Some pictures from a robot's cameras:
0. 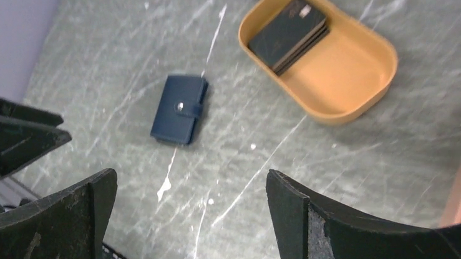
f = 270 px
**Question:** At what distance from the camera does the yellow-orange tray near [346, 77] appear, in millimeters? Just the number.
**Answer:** 318

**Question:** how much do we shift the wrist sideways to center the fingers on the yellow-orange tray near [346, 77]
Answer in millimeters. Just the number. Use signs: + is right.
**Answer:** 177

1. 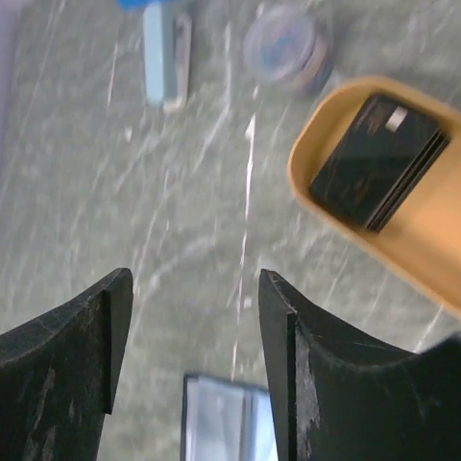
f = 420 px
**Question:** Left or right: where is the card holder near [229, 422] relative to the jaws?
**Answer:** right

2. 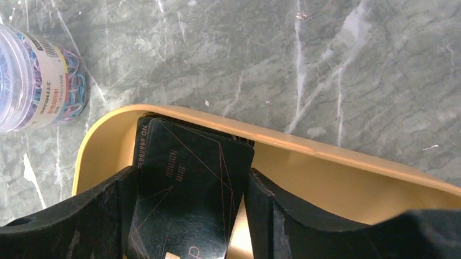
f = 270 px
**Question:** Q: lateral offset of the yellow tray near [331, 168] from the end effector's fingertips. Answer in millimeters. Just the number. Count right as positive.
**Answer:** 74

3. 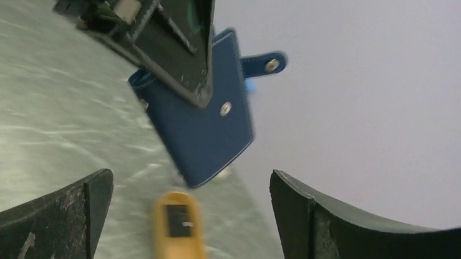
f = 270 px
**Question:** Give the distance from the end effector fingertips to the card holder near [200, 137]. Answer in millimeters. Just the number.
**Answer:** 51

